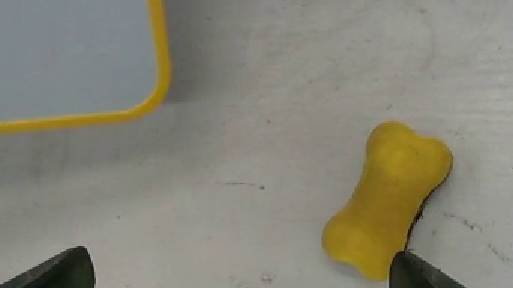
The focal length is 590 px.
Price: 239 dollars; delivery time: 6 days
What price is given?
239 dollars

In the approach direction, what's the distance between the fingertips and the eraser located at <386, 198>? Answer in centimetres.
roughly 9.2 centimeters

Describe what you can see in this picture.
A yellow bone-shaped object with a dark underside lies on a pale, marked surface. At the top left is part of a flat grey panel with a rounded yellow rim. The dark tips of a gripper show at the bottom edge.

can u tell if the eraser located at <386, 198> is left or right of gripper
right

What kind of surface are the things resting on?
They are on a pale, greyish-white flat surface with small dark marks and scuffs.

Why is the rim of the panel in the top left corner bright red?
The rim of that panel is yellow, not red.

